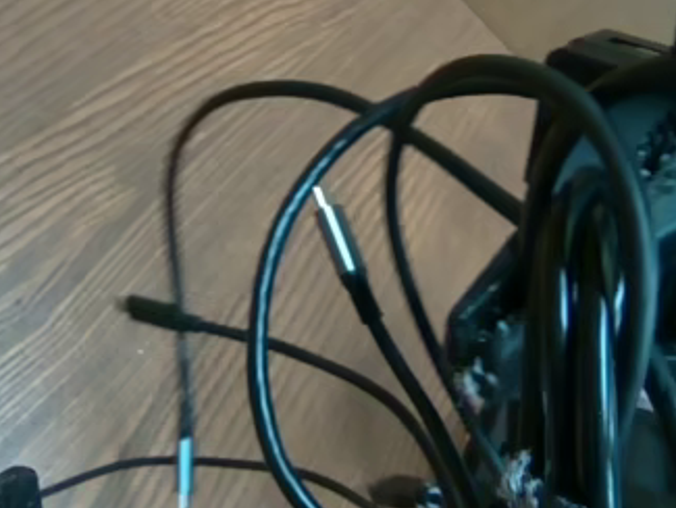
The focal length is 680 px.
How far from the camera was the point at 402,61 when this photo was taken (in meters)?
0.682

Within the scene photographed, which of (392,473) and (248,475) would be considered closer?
(248,475)

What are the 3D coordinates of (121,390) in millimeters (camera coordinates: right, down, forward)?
(-122, 77, 371)

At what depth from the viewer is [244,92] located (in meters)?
0.530

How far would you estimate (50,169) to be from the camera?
15.85 inches

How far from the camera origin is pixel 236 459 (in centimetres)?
39.3

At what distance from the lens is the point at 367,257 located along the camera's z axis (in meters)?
0.533

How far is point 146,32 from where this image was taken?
1.629 ft

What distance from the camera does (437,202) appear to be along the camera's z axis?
616 mm

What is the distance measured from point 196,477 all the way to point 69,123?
0.769 feet

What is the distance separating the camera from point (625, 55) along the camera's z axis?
178 mm

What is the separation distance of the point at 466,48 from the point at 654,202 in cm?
67.2

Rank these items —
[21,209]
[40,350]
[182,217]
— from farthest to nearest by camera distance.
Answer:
[182,217]
[21,209]
[40,350]

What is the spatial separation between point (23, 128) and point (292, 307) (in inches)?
8.18

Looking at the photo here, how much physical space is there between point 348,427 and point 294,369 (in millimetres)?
54

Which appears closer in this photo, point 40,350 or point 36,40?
point 40,350

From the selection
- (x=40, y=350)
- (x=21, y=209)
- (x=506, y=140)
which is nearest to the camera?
(x=40, y=350)

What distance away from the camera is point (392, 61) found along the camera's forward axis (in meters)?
0.672

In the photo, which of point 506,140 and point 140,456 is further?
point 506,140

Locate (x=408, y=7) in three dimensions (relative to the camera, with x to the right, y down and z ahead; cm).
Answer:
(7.4, -26.3, 73.4)

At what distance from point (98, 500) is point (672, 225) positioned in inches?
12.09

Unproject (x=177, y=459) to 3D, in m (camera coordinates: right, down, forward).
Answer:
(-0.090, 0.115, 0.372)

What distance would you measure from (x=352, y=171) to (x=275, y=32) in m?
0.141
